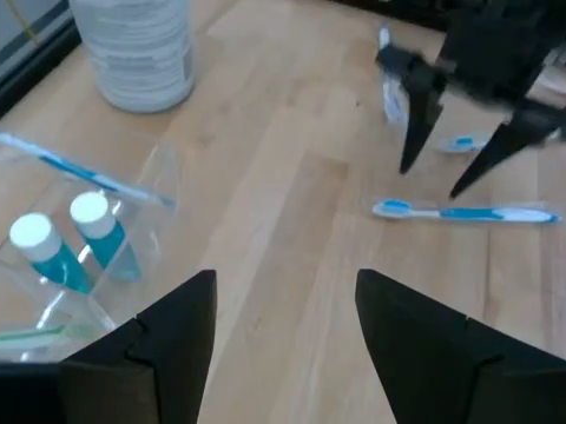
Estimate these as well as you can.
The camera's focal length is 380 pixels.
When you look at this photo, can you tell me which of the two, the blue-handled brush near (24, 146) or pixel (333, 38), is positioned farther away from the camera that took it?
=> Pixel (333, 38)
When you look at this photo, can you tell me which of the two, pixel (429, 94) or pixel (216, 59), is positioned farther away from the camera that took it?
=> Pixel (216, 59)
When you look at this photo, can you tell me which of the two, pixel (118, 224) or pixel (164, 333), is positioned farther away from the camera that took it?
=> Pixel (118, 224)
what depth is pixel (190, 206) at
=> 13.3 inches
